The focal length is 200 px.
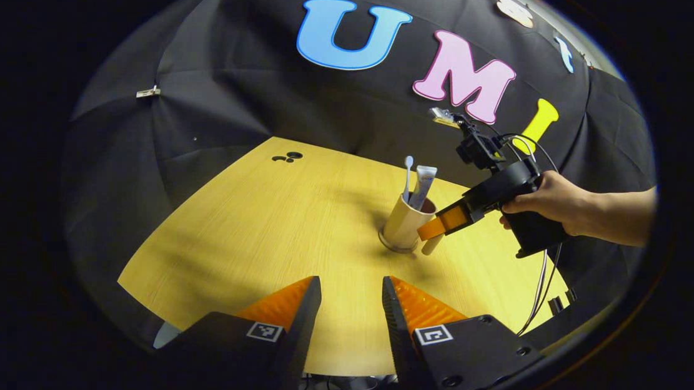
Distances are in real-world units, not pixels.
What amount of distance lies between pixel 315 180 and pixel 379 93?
0.374 m

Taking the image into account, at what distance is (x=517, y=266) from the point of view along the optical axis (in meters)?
0.376

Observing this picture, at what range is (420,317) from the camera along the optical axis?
8.8 cm

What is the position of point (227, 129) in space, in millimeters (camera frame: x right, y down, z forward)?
(-424, -258, 577)

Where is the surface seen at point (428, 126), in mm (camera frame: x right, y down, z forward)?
(288, -277, 628)

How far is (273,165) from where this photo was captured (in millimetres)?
541

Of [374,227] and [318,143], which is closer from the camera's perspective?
[374,227]

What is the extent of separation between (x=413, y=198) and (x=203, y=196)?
0.438 metres

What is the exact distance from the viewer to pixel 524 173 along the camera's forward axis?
0.550 ft

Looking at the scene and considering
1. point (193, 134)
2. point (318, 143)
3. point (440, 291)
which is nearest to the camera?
point (440, 291)

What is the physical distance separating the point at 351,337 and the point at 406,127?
0.687 metres

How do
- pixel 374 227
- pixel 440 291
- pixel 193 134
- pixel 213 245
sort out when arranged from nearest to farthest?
pixel 213 245, pixel 440 291, pixel 374 227, pixel 193 134

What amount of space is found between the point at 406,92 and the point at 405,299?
648mm

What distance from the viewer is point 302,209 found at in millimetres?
421

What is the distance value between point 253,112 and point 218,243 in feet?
1.769

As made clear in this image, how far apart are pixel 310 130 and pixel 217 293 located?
0.645 meters

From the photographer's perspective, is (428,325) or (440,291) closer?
(428,325)

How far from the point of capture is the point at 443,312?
8.8cm

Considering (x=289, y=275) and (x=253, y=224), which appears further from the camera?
(x=253, y=224)

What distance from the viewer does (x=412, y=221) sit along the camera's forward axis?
34.6 centimetres

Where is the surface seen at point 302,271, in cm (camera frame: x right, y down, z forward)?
(-7.2, 13.8, 29.0)

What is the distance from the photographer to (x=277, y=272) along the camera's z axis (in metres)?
0.275

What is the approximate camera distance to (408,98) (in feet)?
1.838
